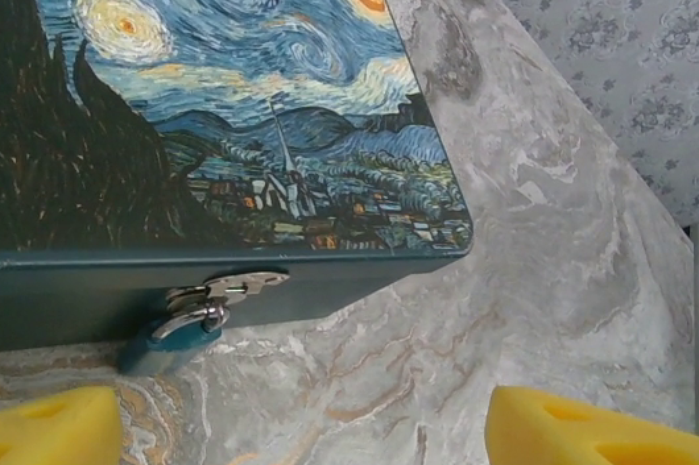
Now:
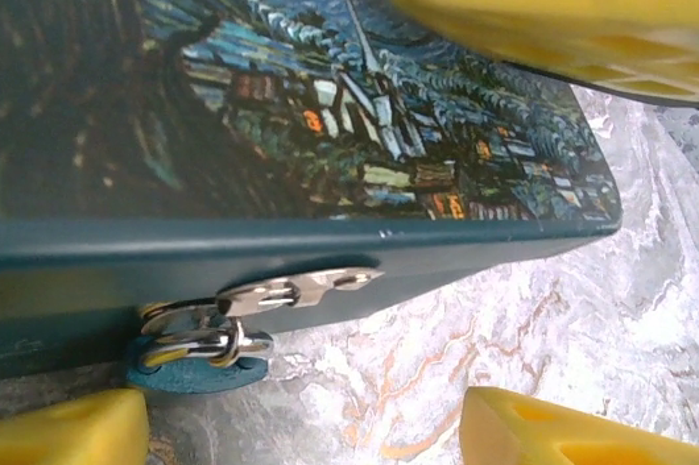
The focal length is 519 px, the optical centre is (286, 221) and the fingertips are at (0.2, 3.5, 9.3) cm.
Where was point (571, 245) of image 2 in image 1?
[433, 266]
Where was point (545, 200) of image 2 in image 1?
[401, 237]
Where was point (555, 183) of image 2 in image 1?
[414, 226]
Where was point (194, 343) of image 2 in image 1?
[188, 314]
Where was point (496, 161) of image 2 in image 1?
[367, 215]
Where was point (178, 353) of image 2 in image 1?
[180, 323]
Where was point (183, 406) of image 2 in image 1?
[186, 366]
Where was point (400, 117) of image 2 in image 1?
[302, 195]
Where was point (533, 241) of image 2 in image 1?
[389, 261]
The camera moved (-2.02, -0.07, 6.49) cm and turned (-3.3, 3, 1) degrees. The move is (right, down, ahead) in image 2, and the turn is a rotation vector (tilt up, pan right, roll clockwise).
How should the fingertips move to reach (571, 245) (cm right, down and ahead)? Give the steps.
Same point in image 1: (433, 266)
Lens distortion: small
With the camera's turn undone = (433, 266) rotated by (3.3, -3, -1) degrees = (404, 233)
Shift in x = 404 − 571 = -167 px
Pixels from centre = 404 − 286 = 118 px
Depth = (focal length × move right − pixels from centre × move ahead) / shift = (519 × (-2.02) − 118 × 6.49) / (-167) = (-1048.38 − 765.82) / (-167) = -1814.2 / (-167) = 10.9 cm
Right of the camera = (x − centre x) × depth / focal length = (571 − 286) × 10.9 / 519 = 6.0 cm
Down from the camera = (y − centre y) × depth / focal length = (245 − 221) × 10.9 / 519 = 0.5 cm
From the fingertips = (right, down, depth) − fingertips = (6.0, 0.5, 10.9) − (0.2, 3.5, 9.3) = (5.8, -3.0, 1.6) cm
If I closed now, would that point be between the fingertips? no
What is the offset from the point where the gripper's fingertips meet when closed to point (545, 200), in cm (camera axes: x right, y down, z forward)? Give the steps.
Same point in image 1: (401, 237)
Lens distortion: small
With the camera's turn undone = (401, 237) rotated by (3.3, -3, -1) degrees = (373, 205)
Shift in x = 373 − 545 = -172 px
Pixels from centre = 373 − 286 = 87 px
Depth = (focal length × move right − pixels from centre × move ahead) / shift = (519 × (-2.02) − 87 × 6.49) / (-172) = (-1048.38 − 564.63) / (-172) = -1613.01 / (-172) = 9.4 cm
Right of the camera = (x − centre x) × depth / focal length = (545 − 286) × 9.4 / 519 = 4.7 cm
Down from the camera = (y − centre y) × depth / focal length = (200 − 221) × 9.4 / 519 = -0.4 cm
From the fingertips = (right, down, depth) − fingertips = (4.7, -0.4, 9.4) − (0.2, 3.5, 9.3) = (4.5, -3.9, 0.1) cm
If I closed now, would that point be between the fingertips? no
